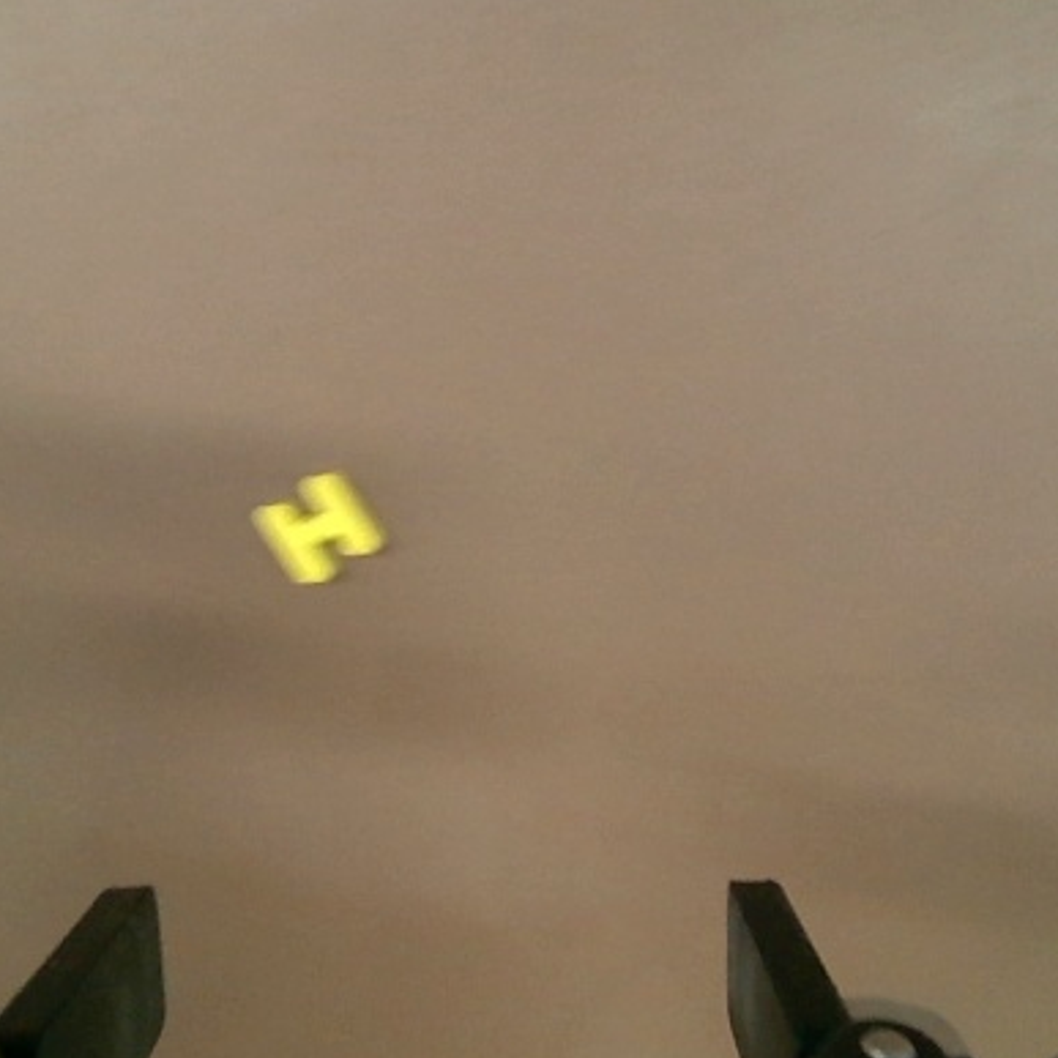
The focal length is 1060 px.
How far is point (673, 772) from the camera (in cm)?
38.7
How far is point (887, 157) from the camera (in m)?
0.330
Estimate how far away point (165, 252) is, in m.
0.364
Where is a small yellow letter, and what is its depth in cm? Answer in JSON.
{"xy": [334, 523], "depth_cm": 37.2}
